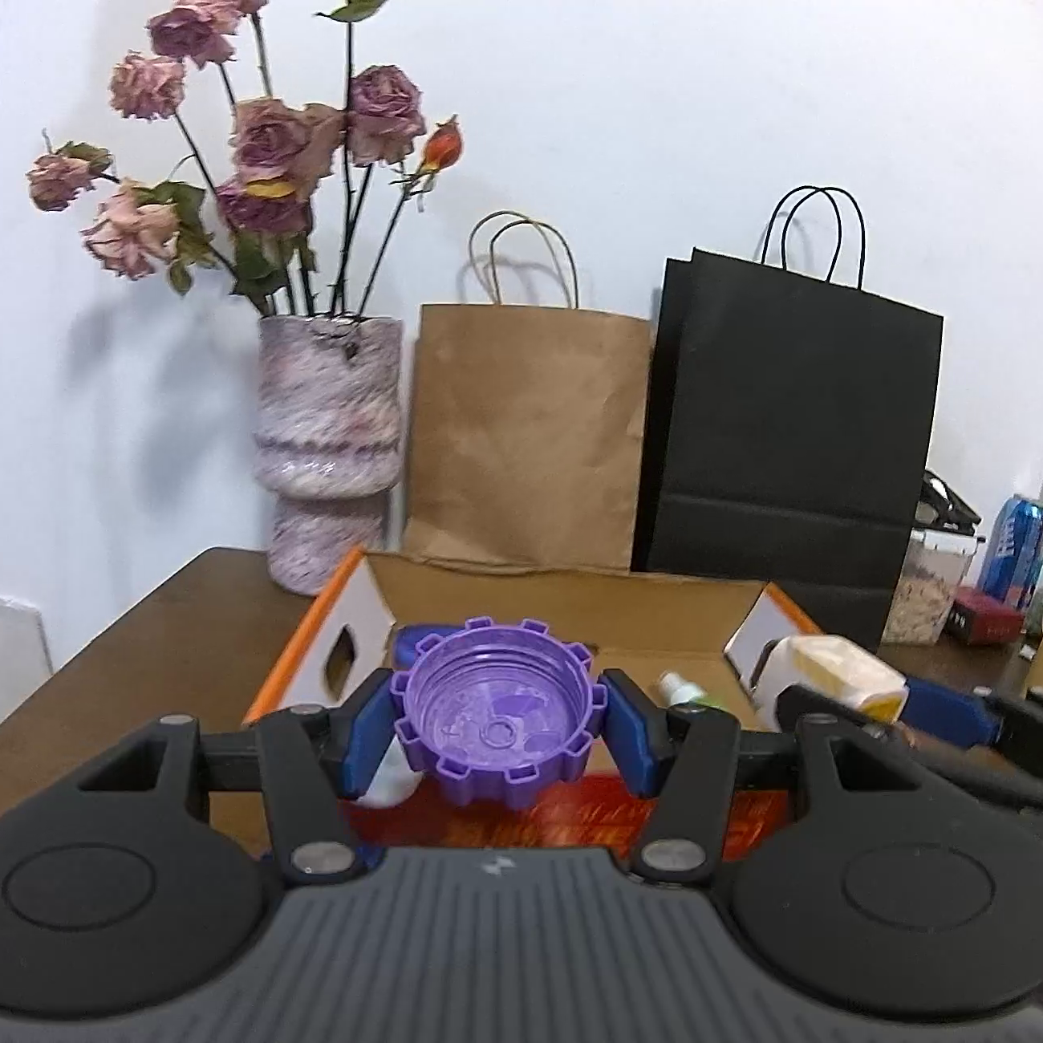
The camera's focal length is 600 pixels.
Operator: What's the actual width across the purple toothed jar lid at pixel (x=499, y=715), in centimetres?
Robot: roughly 4.9 centimetres
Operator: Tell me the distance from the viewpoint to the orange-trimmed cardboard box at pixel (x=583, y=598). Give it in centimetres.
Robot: roughly 45.2 centimetres
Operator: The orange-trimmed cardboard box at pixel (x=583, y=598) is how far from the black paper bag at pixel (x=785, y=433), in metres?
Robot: roughly 0.214 metres
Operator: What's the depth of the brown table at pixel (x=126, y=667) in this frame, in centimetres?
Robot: roughly 36.2 centimetres
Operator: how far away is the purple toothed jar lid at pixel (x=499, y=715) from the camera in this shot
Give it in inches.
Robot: roughly 5.8 inches
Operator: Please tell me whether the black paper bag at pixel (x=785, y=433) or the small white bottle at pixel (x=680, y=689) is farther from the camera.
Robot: the black paper bag
